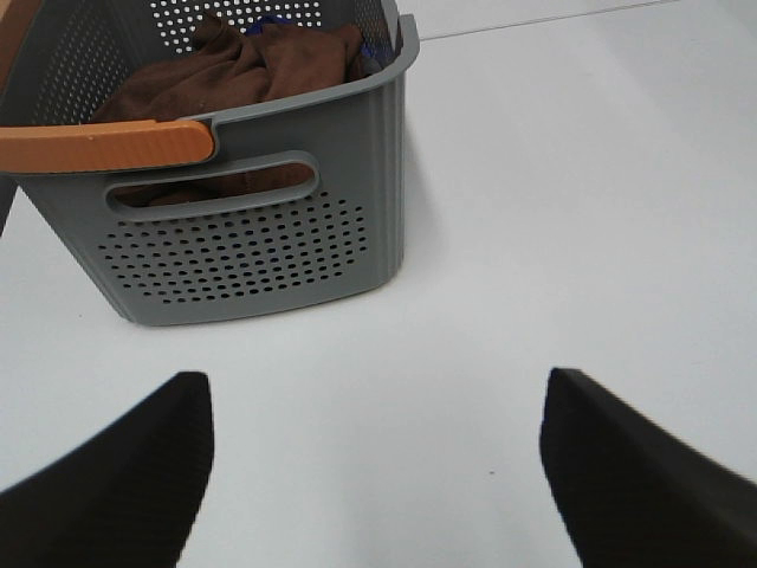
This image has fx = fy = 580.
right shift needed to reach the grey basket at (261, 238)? no
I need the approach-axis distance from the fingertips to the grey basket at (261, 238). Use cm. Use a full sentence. To be level with the grey basket at (261, 238), the gripper must still advance 26.0 cm.
